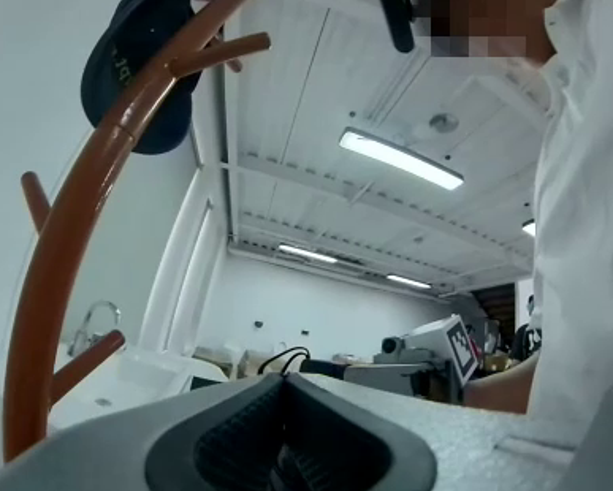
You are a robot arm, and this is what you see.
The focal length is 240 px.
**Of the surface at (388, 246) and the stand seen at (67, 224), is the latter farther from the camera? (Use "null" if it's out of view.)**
Nope

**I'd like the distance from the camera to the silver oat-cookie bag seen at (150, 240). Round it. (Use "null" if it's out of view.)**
null

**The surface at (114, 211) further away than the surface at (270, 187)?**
Nope

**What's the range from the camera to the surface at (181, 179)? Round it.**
About 2.0 m

